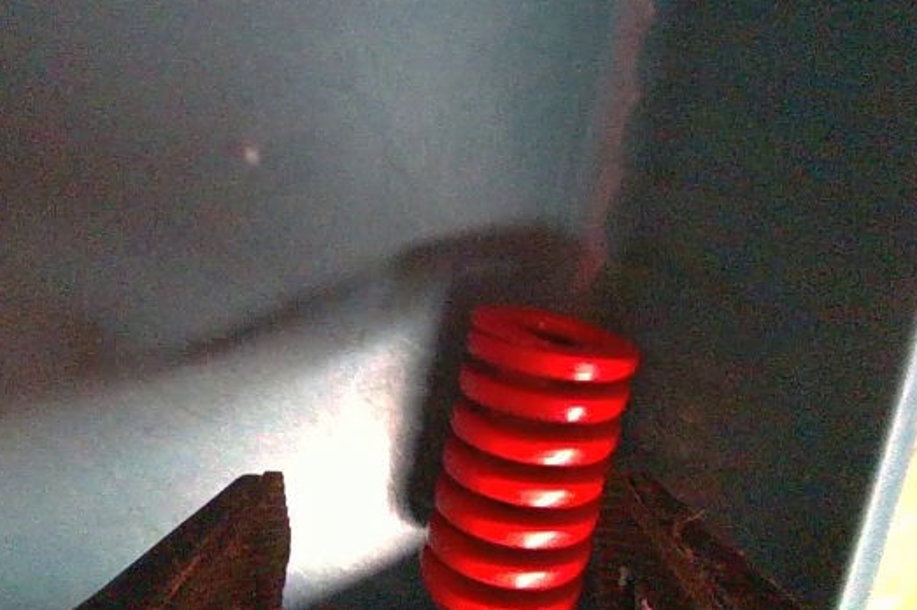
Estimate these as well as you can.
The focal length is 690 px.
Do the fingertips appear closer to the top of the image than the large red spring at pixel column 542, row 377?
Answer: No.
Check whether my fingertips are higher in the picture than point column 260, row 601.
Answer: Yes.
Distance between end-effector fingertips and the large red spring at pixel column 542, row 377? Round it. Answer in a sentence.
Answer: The gap from the gripper tips to the large red spring at pixel column 542, row 377 is around 1 in.
